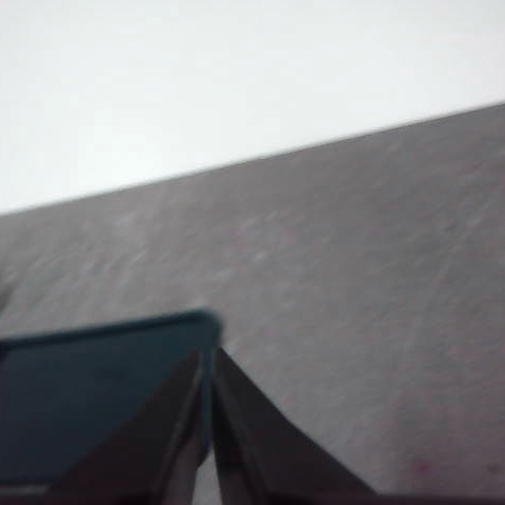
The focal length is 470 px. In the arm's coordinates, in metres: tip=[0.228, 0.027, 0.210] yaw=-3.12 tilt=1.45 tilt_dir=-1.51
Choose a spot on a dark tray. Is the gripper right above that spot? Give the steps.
Dark tray: pixel (59, 409)
Where the gripper would land: below the picture
Offset right in the picture: about -0.184 m
Offset up in the picture: about 0.189 m
Picture right, in the arm's axes = (cos(yaw), sin(yaw)) = (cos(-3.12), sin(-3.12)) = (-1.000, -0.022)
Picture up, in the arm's axes = (-sin(yaw), cos(yaw)) = (0.022, -1.000)
Move = offset right * picture right + offset up * picture up = -0.184 * (-1.000, -0.022) + 0.189 * (0.022, -1.000) = (0.188, -0.185) m
Target = tip + move = (0.228, 0.027) + (0.188, -0.185) = (0.416, -0.158) m
Distance to move = sqrt(0.188^2 + (-0.185)^2) = 0.264 m
Lined up (within 0.02 m)? 0.264 >= 0.02, so no
